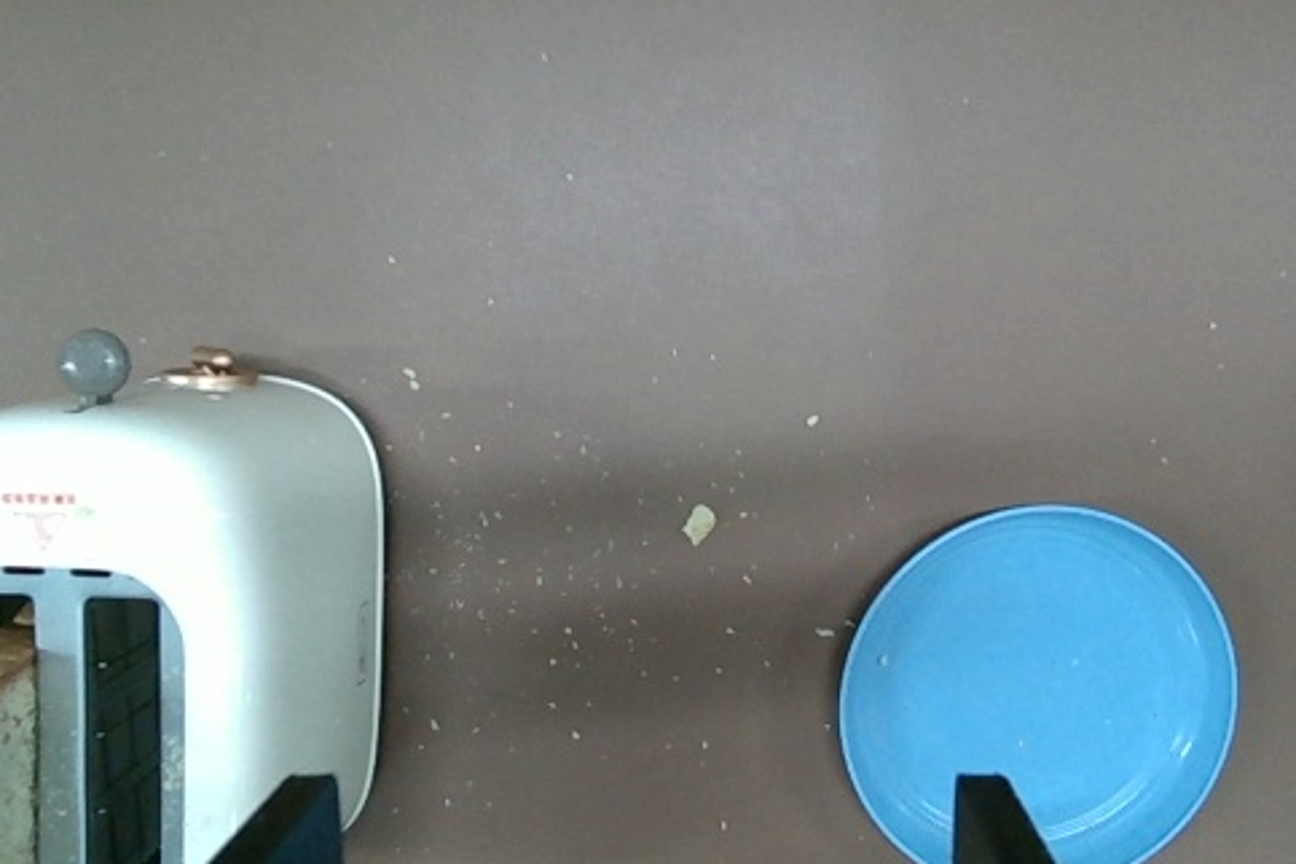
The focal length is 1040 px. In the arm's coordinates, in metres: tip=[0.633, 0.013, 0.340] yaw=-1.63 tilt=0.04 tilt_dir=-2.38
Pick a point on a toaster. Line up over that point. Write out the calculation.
Toaster: pixel (181, 527)
Where the gripper would land: (675, 448)
Offset right in the image ≈ -0.162 m
Offset up in the image ≈ 0.003 m
Image right, in the arm's axes = (cos(yaw), sin(yaw)) = (cos(-1.63), sin(-1.63)) = (-0.059, -0.998)
Image up, in the arm's axes = (-sin(yaw), cos(yaw)) = (0.998, -0.059)
Move = offset right × image right + offset up × image up = -0.162 × (-0.059, -0.998) + 0.003 × (0.998, -0.059) = (0.013, 0.161) m
New position = tip + move = (0.633, 0.013) + (0.013, 0.161) = (0.646, 0.174) m
Length of the move = √(0.013² + 0.161²) = 0.162 m
Lined up before the move (within 0.02 m)? 0.162 ≥ 0.02, so no
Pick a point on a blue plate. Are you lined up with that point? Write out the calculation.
Blue plate: pixel (1045, 648)
Where the gripper would land: (675, 448)
Offset right in the image ≈ 0.183 m
Offset up in the image ≈ -0.106 m
Image right, in the arm's axes = (cos(yaw), sin(yaw)) = (cos(-1.63), sin(-1.63)) = (-0.059, -0.998)
Image up, in the arm's axes = (-sin(yaw), cos(yaw)) = (0.998, -0.059)
Move = offset right × image right + offset up × image up = 0.183 × (-0.059, -0.998) + (-0.106) × (0.998, -0.059) = (-0.117, -0.176) m
New position = tip + move = (0.633, 0.013) + (-0.117, -0.176) = (0.516, -0.163) m
Length of the move = √((-0.117)² + (-0.176)²) = 0.211 m
Lined up (within 0.02 m)? 0.211 ≥ 0.02, so no
